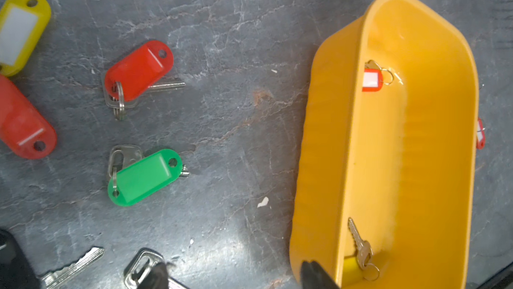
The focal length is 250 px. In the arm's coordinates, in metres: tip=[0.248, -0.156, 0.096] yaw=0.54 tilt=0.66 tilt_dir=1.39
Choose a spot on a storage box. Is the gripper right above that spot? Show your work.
Storage box: at (319, 159)
Where the gripper would land: (178, 210)
Error right in the picture ≈ 0.098 m
Error up in the picture ≈ 0.032 m
Picture right, in the arm's axes = (cos(yaw), sin(yaw)) = (cos(0.54), sin(0.54)) = (0.858, 0.514)
Picture up, in the arm's axes = (-sin(yaw), cos(yaw)) = (-0.514, 0.858)
Move = error right × picture right + error up × picture up = 0.098 × (0.858, 0.514) + 0.032 × (-0.514, 0.858) = (0.068, 0.078) m
New position = tip + move = (0.248, -0.156) + (0.068, 0.078) = (0.316, -0.078) m
Distance to move = √(0.068² + 0.078²) = 0.103 m
Lined up (within 0.02 m)? 0.103 ≥ 0.02, so no
